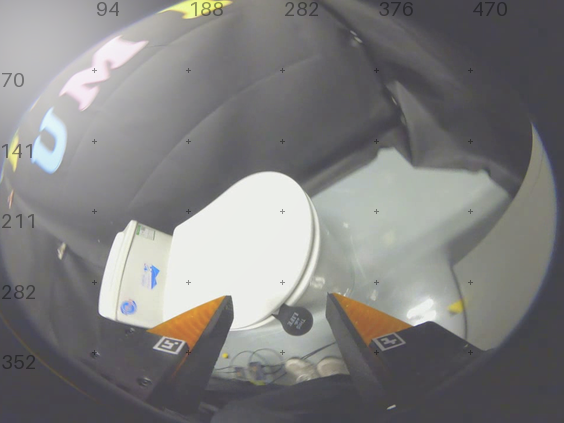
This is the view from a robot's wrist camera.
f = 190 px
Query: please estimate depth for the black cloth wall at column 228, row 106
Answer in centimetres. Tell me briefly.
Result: Close to 50.3 cm.
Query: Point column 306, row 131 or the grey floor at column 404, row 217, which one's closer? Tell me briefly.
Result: The grey floor at column 404, row 217, I think.
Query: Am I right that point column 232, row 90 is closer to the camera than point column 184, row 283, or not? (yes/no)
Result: no
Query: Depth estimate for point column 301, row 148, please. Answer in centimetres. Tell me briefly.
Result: The camera is 67.9 cm from point column 301, row 148.
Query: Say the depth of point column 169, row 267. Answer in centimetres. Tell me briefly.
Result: 44.5 cm, roughly.
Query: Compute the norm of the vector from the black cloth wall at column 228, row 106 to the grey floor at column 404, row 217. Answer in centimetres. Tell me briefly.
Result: 64.6 cm
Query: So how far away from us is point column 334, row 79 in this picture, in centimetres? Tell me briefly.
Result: It's roughly 49.6 cm from the lens.
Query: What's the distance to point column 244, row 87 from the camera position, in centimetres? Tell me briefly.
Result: Maybe 47.0 cm.
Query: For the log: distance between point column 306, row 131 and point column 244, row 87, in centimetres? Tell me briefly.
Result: 28.1 cm or so.
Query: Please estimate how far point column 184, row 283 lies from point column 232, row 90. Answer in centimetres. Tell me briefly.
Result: Close to 62.5 cm.
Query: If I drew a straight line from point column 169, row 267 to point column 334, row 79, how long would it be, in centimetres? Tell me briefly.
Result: They're about 85.4 cm apart.
